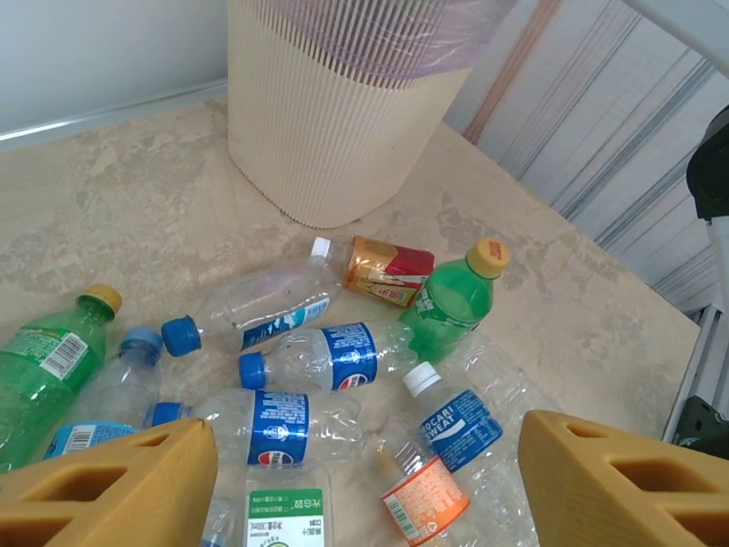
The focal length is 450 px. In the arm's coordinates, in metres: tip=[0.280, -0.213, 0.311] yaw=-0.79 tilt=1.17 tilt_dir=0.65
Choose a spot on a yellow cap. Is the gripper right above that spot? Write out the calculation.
Yellow cap: at (489, 258)
Going straight down, the gripper lands: below the image
Gap right in the image: about 0.143 m
Gap up in the image: about 0.197 m
Image right, in the arm's axes = (cos(yaw), sin(yaw)) = (cos(-0.79), sin(-0.79)) = (0.704, -0.710)
Image up, in the arm's axes = (-sin(yaw), cos(yaw)) = (0.710, 0.704)
Move = gap right * image right + gap up * image up = 0.143 * (0.704, -0.710) + 0.197 * (0.710, 0.704) = (0.241, 0.037) m
Target = tip + move = (0.280, -0.213) + (0.241, 0.037) = (0.521, -0.176) m
Length of the move = sqrt(0.241^2 + 0.037^2) = 0.244 m
Lined up (within 0.02 m)? 0.244 >= 0.02, so no
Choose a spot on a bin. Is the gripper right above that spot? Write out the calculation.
Bin: at (343, 124)
Going straight down, the gripper lands: below the image
Gap right in the image: about 0.022 m
Gap up in the image: about 0.332 m
Image right, in the arm's axes = (cos(yaw), sin(yaw)) = (cos(-0.79), sin(-0.79)) = (0.704, -0.710)
Image up, in the arm's axes = (-sin(yaw), cos(yaw)) = (0.710, 0.704)
Move = gap right * image right + gap up * image up = 0.022 * (0.704, -0.710) + 0.332 * (0.710, 0.704) = (0.251, 0.218) m
Target = tip + move = (0.280, -0.213) + (0.251, 0.218) = (0.531, 0.005) m
Length of the move = sqrt(0.251^2 + 0.218^2) = 0.332 m
Lined up (within 0.02 m)? 0.332 >= 0.02, so no
